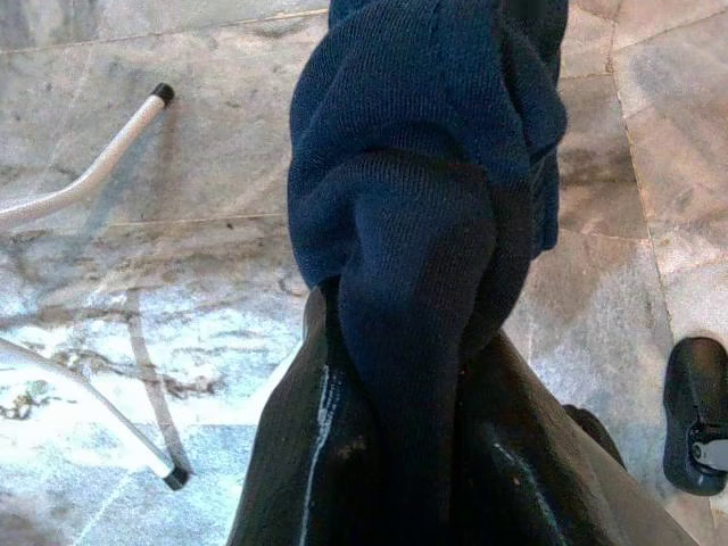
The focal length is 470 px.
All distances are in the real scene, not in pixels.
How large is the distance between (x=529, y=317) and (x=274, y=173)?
415mm

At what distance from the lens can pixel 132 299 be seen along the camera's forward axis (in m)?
0.704

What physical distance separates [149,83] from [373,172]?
79.0 cm

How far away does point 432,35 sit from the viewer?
0.068 m

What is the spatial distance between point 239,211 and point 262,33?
27.4cm

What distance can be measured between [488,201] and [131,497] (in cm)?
80.8

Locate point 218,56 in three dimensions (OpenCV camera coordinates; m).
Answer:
(-0.229, -0.333, 0.701)

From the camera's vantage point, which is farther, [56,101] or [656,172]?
[56,101]

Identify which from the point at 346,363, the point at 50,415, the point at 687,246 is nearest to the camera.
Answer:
the point at 346,363

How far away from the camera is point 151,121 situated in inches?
28.06

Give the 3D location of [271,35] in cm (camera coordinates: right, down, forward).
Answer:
(-14.6, -35.8, 68.9)

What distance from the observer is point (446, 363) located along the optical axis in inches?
2.35

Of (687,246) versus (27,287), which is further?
(27,287)

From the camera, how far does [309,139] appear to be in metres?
0.078

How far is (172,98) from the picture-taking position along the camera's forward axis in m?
0.706

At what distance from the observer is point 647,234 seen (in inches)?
23.63

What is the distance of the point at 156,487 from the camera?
682 mm

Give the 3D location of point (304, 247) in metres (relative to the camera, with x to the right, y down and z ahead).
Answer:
(-0.012, -0.005, 0.084)

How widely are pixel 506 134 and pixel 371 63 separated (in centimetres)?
2.4

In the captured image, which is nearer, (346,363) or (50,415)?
(346,363)

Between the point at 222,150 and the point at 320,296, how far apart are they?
2.208 ft

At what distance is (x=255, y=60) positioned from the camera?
0.691 metres

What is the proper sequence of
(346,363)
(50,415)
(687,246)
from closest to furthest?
(346,363)
(687,246)
(50,415)
